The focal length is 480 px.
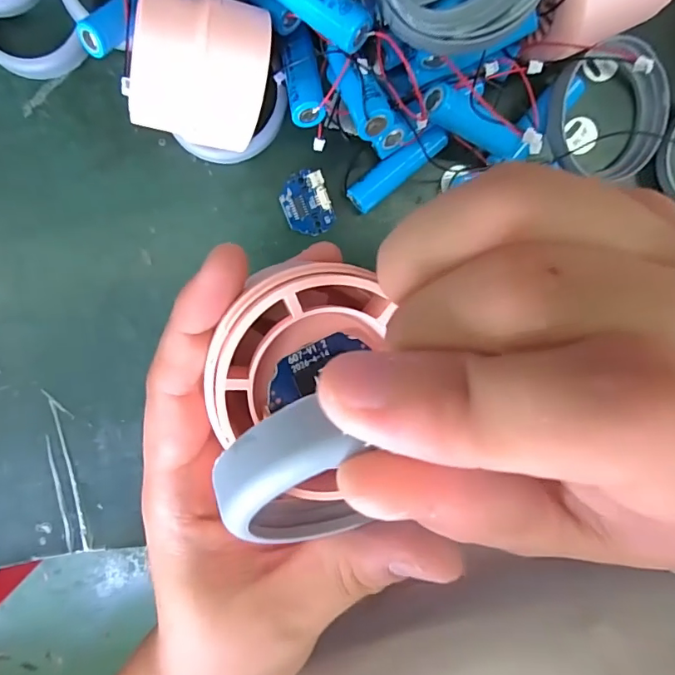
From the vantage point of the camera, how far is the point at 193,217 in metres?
0.225

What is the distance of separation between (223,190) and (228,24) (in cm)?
7.5

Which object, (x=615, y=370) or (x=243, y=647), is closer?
(x=615, y=370)

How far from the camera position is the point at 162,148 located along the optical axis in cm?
21.6

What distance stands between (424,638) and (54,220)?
0.766 feet

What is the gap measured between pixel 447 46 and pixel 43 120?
7.05 inches

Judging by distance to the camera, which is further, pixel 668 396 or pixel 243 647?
pixel 243 647

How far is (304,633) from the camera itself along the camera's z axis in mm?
129

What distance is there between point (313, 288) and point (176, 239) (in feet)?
0.469

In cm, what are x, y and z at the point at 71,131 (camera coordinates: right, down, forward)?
(-12.6, -9.8, 20.9)

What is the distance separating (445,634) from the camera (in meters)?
0.178

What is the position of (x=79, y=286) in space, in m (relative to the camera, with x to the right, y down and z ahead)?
(-0.130, -0.026, 0.223)

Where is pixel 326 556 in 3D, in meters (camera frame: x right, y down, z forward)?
(-0.004, 0.056, 0.127)

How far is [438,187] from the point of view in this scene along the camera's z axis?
0.800ft

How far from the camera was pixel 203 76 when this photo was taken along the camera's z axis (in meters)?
0.167

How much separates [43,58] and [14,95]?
0.023m

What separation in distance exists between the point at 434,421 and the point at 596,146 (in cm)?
23.5

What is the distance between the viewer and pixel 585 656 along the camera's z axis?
16.1 cm

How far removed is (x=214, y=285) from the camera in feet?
0.372

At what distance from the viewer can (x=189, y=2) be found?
164mm

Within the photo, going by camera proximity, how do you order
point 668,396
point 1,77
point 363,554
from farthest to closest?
point 1,77 → point 363,554 → point 668,396

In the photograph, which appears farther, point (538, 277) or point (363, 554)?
point (363, 554)

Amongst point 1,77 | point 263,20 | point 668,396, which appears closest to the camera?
point 668,396
